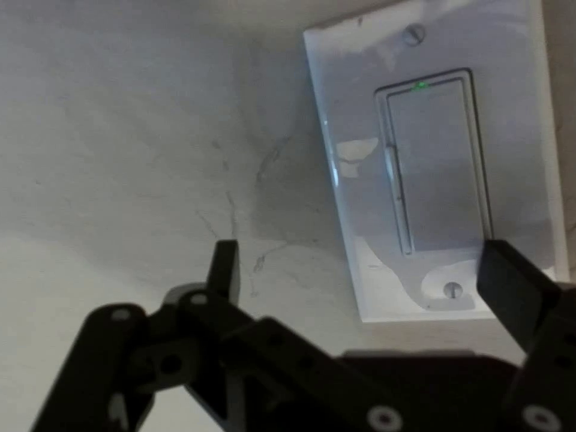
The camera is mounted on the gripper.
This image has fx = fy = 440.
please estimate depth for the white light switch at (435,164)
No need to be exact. About 0.16 m.
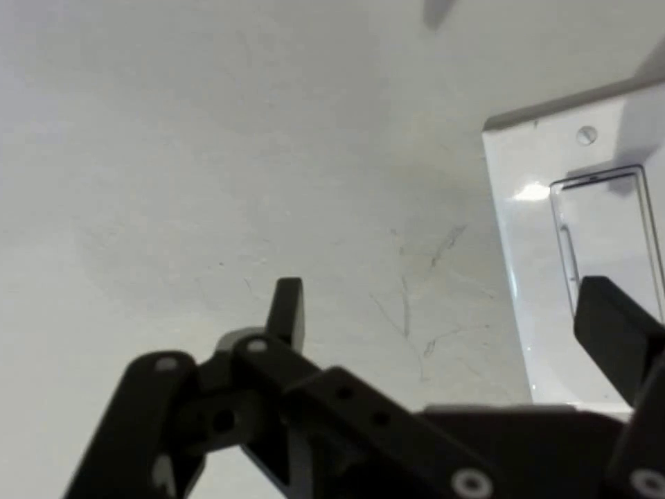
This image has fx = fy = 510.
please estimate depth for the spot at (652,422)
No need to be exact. About 0.08 m.
